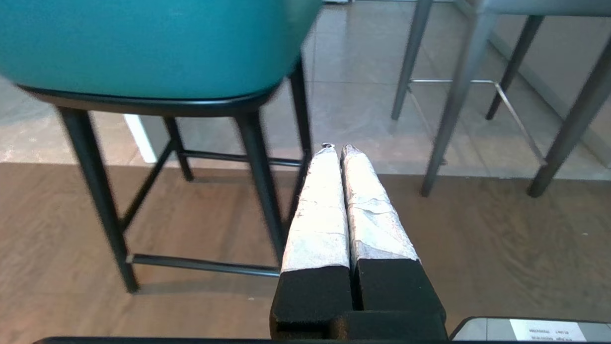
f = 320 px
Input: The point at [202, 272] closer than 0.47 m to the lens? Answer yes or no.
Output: no
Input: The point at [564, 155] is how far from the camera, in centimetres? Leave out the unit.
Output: 86.3
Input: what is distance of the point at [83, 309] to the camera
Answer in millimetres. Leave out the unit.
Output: 742
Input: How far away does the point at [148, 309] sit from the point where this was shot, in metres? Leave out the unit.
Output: 0.743
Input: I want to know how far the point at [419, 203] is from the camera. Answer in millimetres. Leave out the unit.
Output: 972
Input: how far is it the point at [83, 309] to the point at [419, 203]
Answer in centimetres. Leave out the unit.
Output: 91.7
